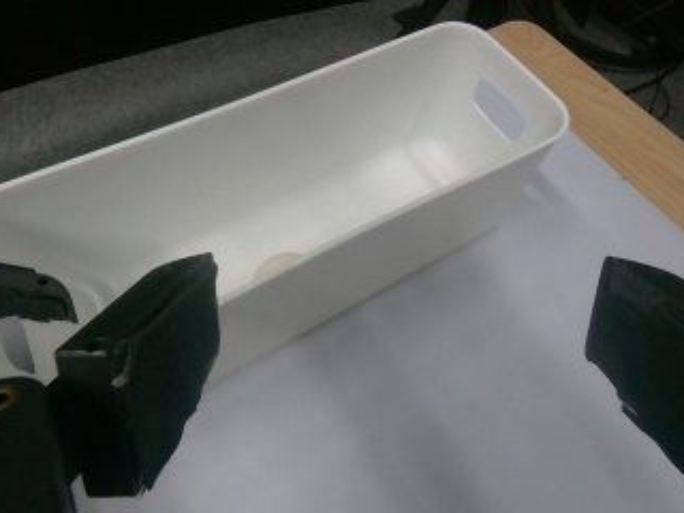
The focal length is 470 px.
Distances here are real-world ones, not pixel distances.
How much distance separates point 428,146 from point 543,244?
10.4 cm

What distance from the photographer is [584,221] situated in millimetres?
314

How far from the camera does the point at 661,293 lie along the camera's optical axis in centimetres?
7.2

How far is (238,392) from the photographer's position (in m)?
0.254

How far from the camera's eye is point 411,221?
210 millimetres

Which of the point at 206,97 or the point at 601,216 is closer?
the point at 601,216

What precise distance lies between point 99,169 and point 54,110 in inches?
50.74

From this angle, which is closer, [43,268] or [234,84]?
[43,268]

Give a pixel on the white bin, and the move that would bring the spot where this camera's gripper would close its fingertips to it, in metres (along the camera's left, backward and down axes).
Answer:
(257,204), offset (0.066, -0.187, -0.040)

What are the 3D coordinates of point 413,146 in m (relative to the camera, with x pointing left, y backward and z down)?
(-0.052, -0.332, -0.079)

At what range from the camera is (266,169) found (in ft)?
0.909

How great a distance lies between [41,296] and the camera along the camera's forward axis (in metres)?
0.169

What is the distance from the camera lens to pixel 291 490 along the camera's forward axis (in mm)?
232

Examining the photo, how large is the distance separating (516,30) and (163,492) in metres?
0.475

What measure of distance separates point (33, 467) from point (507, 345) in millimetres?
257

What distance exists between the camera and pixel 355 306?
0.278m

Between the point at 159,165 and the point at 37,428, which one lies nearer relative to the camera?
the point at 37,428

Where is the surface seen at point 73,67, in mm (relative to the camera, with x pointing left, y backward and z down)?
(627, -1098, -443)
